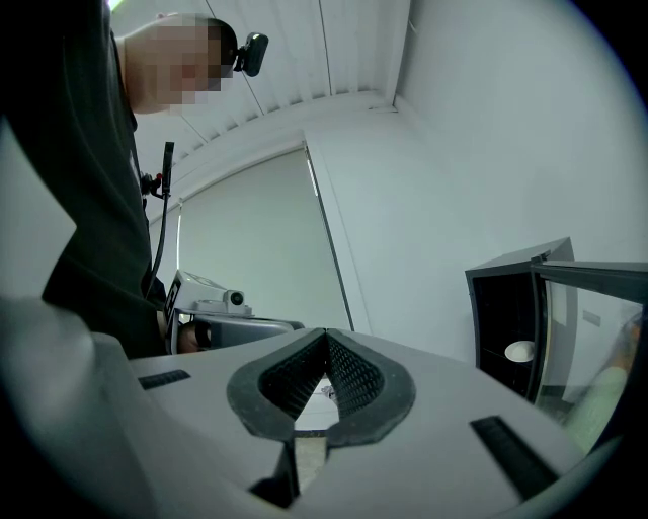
The distance between the lens and the surface at (312, 267) is 113.1cm.
Between the surface at (304, 172) and the surface at (355, 279), the nearer to the camera turns out to be the surface at (355, 279).
Measured from the camera, the farther of the surface at (431, 248) and the surface at (273, 286) is the surface at (273, 286).
The distance of the surface at (280, 205) from the surface at (309, 253) is about 52.7cm.
The depth at the surface at (280, 205) is 128.3cm.
The surface at (309, 253) is at a depth of 115.3cm.
